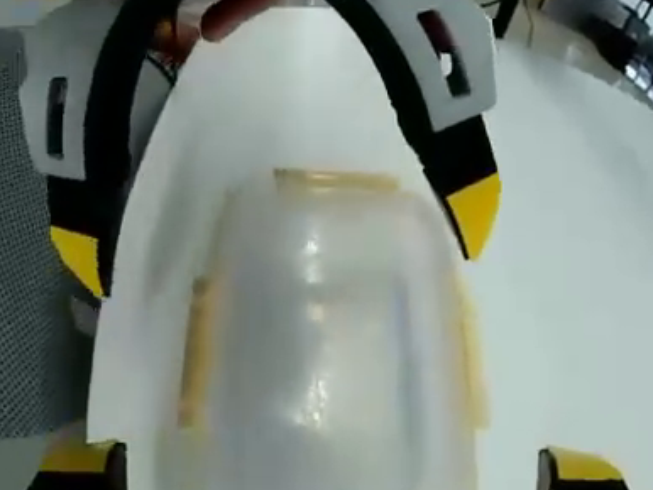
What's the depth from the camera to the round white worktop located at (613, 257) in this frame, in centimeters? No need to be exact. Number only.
27

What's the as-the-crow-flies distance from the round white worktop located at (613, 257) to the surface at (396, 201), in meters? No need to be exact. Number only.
0.23

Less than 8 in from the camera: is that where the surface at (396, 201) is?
No

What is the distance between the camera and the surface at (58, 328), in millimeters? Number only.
198

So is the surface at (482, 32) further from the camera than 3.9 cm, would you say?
Yes

